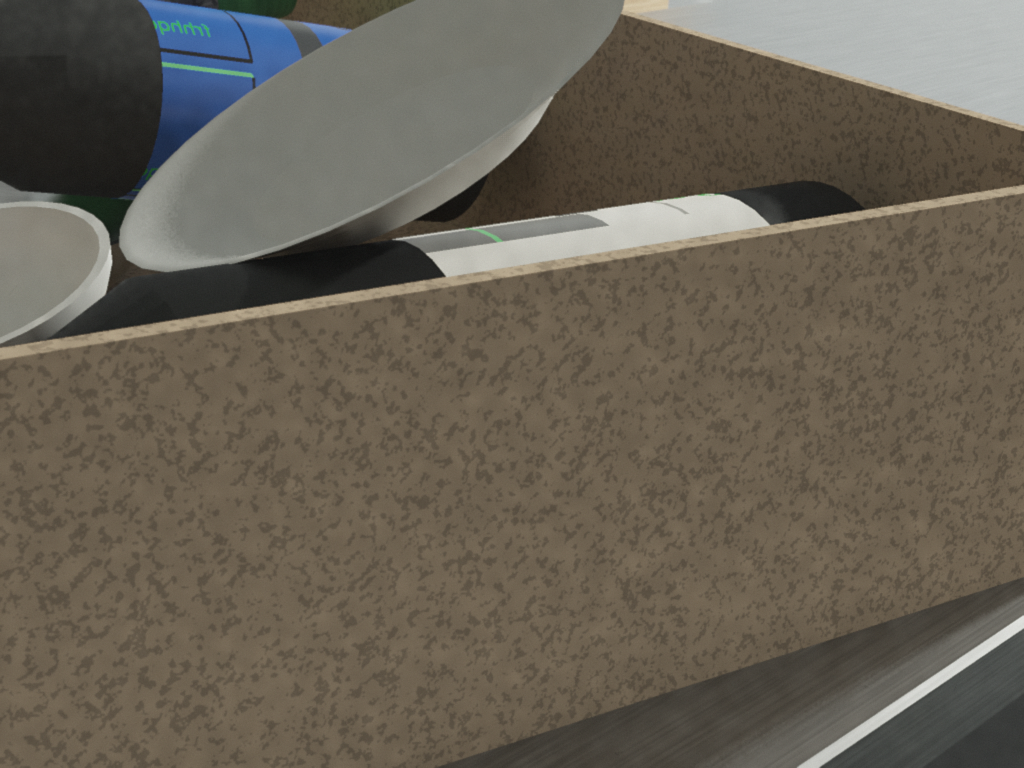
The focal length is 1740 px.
**Question:** Could you estimate how far the surface at (x=858, y=661) is from the camera? [cm]
**Answer:** It's roughly 46.5 centimetres from the lens.

**Question:** How far into the scene is the plate seen at (x=364, y=131), counting from the camera? [cm]
**Answer:** Estimated at 56.6 centimetres.

**Question:** So how far away from us is the surface at (x=948, y=79) in this picture? [cm]
**Answer:** The depth is 118.5 centimetres.

**Question:** the surface at (x=429, y=273) further from lens than the surface at (x=753, y=236)
Return a boolean.
**Answer:** True

